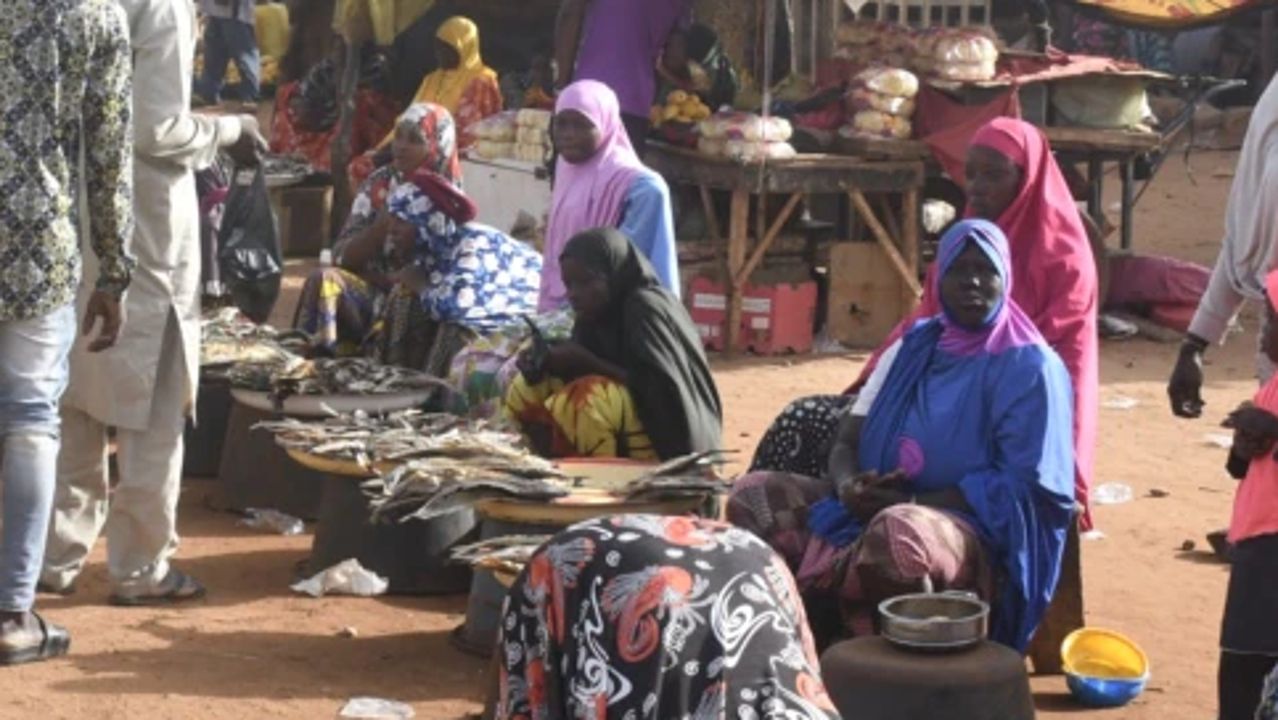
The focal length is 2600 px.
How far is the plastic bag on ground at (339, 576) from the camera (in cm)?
721.5
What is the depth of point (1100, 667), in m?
6.465
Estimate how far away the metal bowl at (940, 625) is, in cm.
534.4
